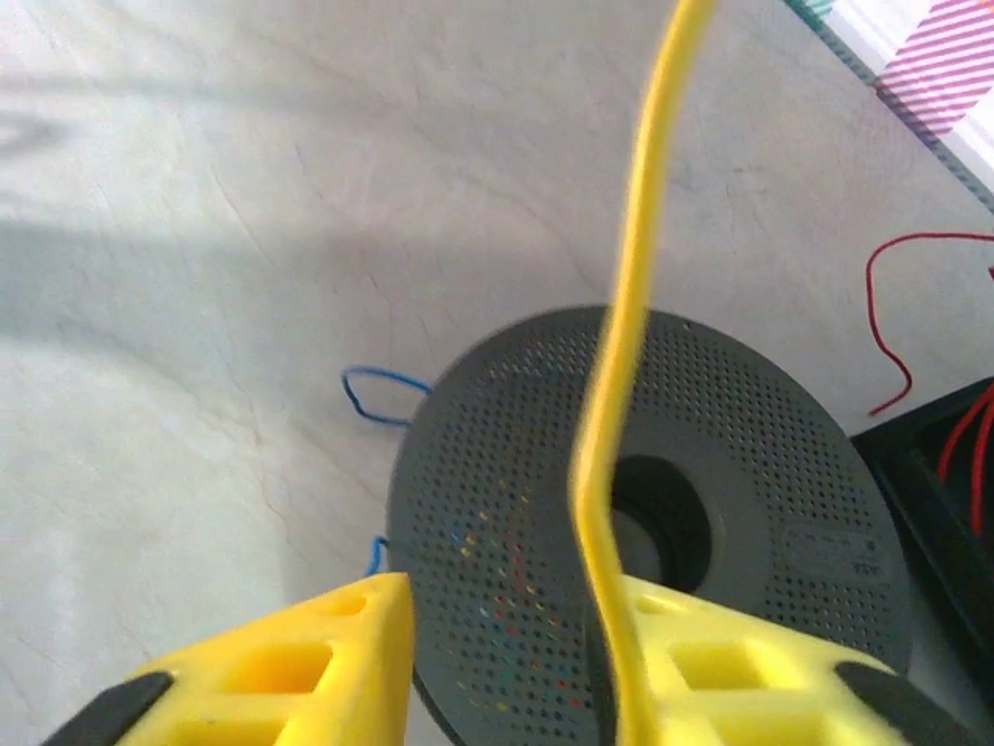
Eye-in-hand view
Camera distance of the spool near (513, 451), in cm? It's about 23.2 cm away.
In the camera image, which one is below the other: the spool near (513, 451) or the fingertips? The fingertips appear below the spool near (513, 451) in the camera image.
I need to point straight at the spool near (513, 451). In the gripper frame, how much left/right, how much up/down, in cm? Go 0.7 cm to the right and 5.6 cm down.
